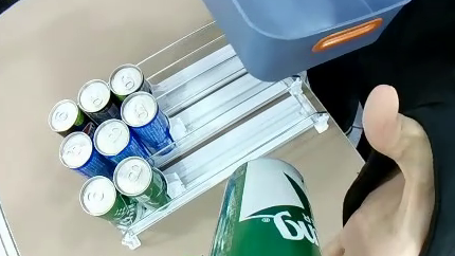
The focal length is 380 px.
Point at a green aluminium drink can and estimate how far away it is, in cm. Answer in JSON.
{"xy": [138, 180], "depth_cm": 46.8}
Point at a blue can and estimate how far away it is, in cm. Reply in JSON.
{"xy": [143, 115], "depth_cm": 49.1}
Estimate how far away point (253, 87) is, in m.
0.646
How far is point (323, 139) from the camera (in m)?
0.625
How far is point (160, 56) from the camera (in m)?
0.669
